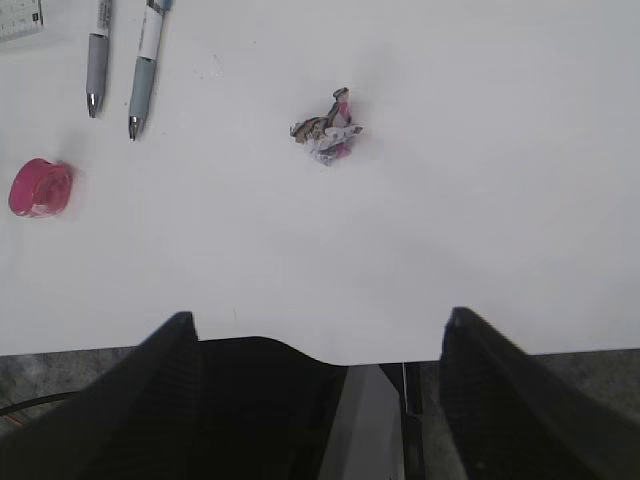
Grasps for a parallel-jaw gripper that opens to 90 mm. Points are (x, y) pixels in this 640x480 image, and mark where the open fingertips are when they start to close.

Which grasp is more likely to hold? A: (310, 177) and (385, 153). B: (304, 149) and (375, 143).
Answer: B

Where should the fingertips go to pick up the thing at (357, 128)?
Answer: [[304, 165], [362, 75]]

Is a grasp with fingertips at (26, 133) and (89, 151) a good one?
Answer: No

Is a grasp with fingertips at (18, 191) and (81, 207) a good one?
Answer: Yes

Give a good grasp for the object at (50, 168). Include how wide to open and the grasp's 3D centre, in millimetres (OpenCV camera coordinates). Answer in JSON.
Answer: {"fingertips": [[38, 140], [68, 232]], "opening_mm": 69, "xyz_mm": [-192, -24, 353]}

